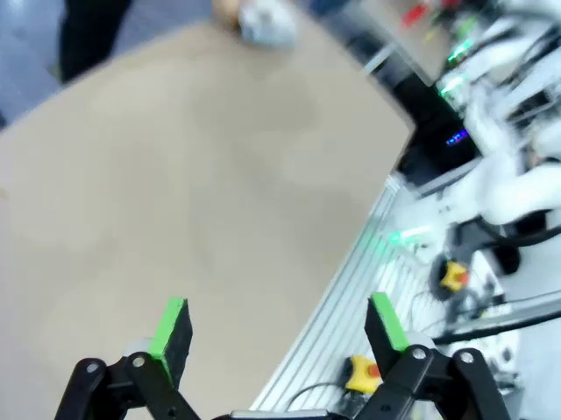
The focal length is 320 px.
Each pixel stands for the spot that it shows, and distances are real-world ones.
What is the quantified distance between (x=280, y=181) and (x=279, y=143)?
8.7 centimetres

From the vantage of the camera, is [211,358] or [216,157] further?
[216,157]

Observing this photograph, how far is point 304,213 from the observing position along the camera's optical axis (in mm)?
600

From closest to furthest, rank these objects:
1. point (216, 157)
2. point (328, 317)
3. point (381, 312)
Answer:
point (381, 312)
point (216, 157)
point (328, 317)

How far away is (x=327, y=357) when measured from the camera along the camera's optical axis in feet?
2.21

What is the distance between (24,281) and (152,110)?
1.155 ft

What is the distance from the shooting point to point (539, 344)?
55.13 inches

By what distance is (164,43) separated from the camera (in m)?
0.57

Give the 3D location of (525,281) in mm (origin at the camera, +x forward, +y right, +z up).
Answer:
(2103, 2116, -568)

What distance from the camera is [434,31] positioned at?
2043 millimetres

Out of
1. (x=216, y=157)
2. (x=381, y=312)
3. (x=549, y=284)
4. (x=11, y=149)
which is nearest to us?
(x=381, y=312)

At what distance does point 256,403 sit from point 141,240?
39.2 centimetres

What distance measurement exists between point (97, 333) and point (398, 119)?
95.8cm

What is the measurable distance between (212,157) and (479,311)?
1.04 m

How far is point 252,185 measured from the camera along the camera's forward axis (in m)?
0.56

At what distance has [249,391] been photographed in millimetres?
430

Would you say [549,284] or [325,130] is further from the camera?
[549,284]

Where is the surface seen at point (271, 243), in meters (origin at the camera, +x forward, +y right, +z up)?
(0.540, -0.014, -0.048)

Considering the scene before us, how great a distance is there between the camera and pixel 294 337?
0.50m

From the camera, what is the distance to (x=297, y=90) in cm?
71.6

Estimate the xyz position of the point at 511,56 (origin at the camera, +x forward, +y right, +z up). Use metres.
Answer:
(1.604, 1.642, 1.127)

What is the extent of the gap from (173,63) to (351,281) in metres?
0.66

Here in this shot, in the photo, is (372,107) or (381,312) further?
(372,107)
